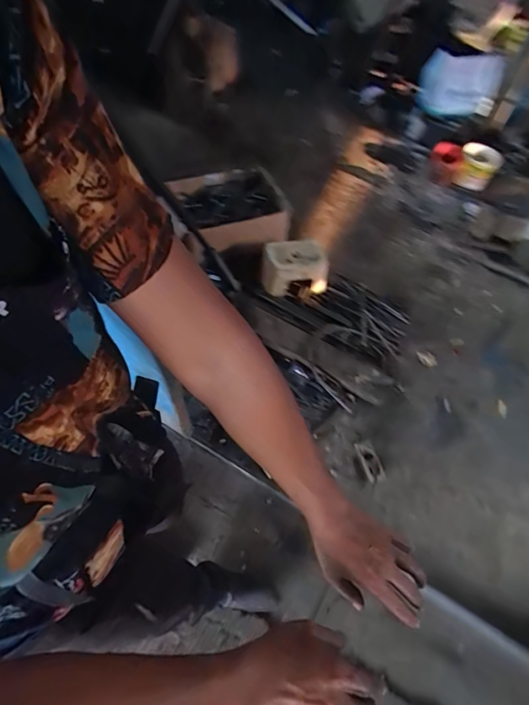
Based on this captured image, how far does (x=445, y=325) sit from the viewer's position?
1.634 metres

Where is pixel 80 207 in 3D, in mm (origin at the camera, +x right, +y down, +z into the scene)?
(-104, -82, 218)

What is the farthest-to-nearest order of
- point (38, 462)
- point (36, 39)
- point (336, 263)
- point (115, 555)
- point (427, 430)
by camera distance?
1. point (336, 263)
2. point (427, 430)
3. point (115, 555)
4. point (38, 462)
5. point (36, 39)

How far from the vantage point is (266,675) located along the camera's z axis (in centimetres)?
34.6

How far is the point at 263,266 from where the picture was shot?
5.695 ft

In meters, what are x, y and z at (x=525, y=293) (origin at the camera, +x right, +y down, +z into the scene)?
(1.197, -0.272, 1.760)

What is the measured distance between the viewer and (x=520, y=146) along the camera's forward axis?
1931mm

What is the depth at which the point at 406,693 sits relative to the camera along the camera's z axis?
3.575 feet

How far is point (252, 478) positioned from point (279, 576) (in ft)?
1.022

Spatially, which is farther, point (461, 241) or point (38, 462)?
point (461, 241)

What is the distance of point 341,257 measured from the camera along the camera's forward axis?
187.3 centimetres

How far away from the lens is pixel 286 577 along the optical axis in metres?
1.197

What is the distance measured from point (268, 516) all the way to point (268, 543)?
8.3 centimetres

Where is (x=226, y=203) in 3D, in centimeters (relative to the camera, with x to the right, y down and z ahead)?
(-18.4, -71.7, 184.5)

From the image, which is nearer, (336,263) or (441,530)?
(441,530)

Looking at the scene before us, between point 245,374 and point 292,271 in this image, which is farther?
point 292,271

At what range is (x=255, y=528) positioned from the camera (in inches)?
50.32

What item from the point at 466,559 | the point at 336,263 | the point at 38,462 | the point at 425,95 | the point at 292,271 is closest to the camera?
the point at 38,462

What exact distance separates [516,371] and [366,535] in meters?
1.389

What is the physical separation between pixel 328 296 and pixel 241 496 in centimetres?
93.0

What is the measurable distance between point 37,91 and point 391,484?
1.490 m

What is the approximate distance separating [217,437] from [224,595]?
52.1cm

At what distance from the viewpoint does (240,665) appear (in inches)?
13.39
